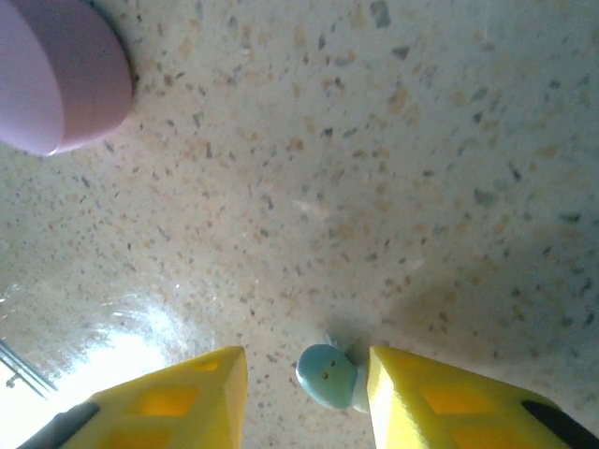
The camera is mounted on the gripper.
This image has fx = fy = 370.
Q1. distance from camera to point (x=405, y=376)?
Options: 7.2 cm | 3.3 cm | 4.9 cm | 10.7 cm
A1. 7.2 cm

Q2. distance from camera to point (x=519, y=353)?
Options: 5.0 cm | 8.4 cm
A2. 8.4 cm

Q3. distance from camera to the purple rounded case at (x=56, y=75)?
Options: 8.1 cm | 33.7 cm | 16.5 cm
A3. 8.1 cm

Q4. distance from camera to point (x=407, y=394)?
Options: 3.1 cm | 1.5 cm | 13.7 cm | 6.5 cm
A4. 6.5 cm

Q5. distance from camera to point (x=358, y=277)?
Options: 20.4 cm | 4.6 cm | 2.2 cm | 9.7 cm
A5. 9.7 cm

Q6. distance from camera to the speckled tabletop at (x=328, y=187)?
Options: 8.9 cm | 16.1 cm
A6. 8.9 cm

